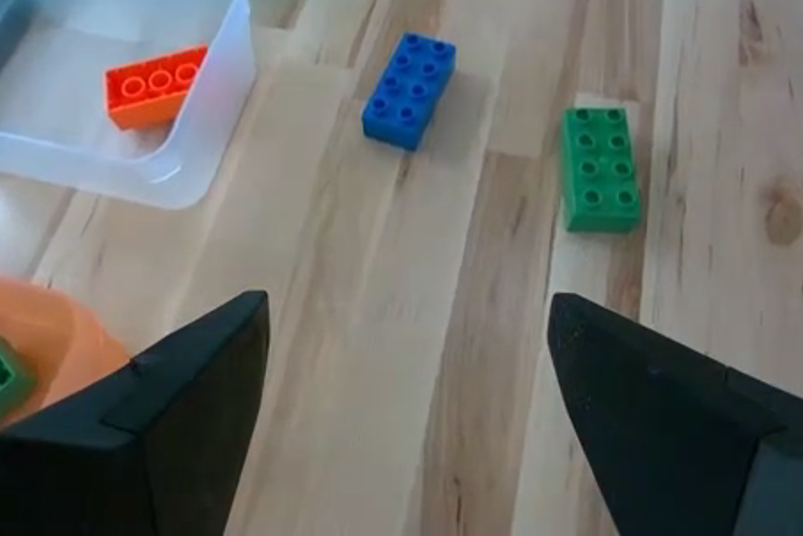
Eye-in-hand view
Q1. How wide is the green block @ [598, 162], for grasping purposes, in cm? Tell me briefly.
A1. 3.4 cm or so.

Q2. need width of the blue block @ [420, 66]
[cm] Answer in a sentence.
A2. It measures about 3.3 cm.

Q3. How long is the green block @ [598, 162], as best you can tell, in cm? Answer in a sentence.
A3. It's about 6.4 cm long.

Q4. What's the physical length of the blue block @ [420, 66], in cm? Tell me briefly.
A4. Approximately 6.5 cm.

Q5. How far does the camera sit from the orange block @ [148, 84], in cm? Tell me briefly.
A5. Roughly 33.2 cm.

